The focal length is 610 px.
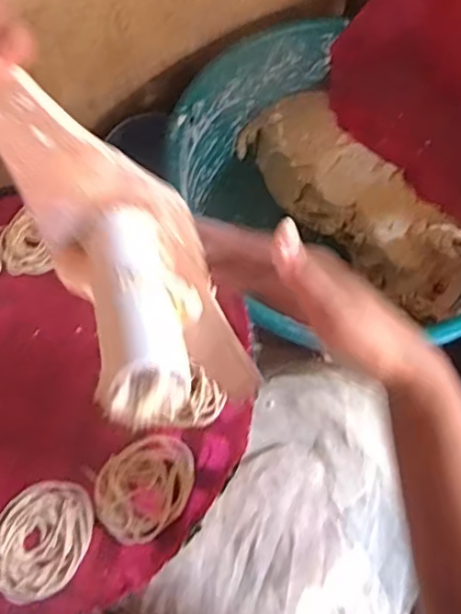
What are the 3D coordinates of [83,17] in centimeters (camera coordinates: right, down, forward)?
(-15.9, -31.0, 61.1)

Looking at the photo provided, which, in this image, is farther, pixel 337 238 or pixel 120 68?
pixel 337 238

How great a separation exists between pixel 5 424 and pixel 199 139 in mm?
435

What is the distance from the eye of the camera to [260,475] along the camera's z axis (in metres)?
0.604

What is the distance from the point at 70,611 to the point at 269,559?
18.9 centimetres

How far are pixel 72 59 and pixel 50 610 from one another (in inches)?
20.67

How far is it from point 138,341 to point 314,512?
429 mm

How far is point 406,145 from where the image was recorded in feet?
2.621

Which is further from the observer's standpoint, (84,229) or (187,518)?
(187,518)

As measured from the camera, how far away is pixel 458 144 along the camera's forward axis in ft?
2.499

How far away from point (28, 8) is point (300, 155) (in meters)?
0.395

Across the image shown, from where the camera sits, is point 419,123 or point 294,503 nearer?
point 294,503

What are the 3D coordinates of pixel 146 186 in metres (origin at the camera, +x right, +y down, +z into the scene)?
(-0.041, -0.060, 0.292)

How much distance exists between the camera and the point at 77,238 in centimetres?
29.5

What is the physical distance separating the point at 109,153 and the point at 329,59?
643 millimetres

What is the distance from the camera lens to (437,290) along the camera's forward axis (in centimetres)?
78.5

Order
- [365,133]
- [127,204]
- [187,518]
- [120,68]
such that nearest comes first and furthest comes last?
1. [127,204]
2. [187,518]
3. [120,68]
4. [365,133]

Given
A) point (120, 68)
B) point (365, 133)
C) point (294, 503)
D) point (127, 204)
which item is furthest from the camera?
point (365, 133)

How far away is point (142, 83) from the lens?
29.76 inches

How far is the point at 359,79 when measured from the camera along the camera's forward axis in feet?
2.612

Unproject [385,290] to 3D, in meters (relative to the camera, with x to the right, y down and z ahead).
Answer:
(0.206, -0.026, 0.825)

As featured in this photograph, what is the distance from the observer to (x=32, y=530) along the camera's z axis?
49.5cm

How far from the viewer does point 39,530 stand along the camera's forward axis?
49.6 centimetres
